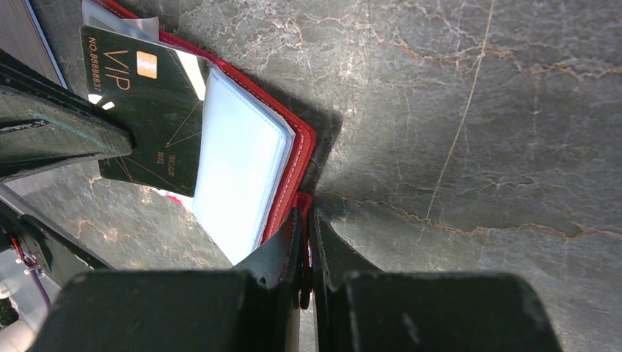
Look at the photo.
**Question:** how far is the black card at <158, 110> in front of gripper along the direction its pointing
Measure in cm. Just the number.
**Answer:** 4.4

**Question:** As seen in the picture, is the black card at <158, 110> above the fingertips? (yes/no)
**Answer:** yes

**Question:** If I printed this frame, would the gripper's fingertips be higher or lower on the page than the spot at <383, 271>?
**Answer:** higher

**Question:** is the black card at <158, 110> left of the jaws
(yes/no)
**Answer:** yes

